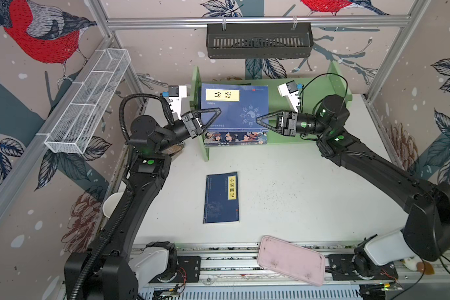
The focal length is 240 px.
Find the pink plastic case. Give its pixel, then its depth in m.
(302, 263), 0.733 m
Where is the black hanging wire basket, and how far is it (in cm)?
(225, 40), 95.3 cm
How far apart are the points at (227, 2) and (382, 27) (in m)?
0.64
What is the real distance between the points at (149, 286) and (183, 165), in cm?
41.2
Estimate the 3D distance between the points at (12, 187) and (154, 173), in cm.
32.3
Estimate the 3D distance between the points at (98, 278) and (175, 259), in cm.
28.8
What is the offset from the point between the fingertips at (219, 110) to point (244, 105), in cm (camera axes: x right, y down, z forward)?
7.0, -1.4, 0.2
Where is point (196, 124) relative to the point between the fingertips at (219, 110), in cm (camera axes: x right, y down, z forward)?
-5.5, 3.6, -4.0
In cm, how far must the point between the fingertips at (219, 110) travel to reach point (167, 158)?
18.3
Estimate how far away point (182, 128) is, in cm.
60.7
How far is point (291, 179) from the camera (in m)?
0.93
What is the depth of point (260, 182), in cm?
93.6
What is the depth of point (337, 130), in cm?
61.9
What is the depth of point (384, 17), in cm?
94.1
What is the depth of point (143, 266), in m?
0.52
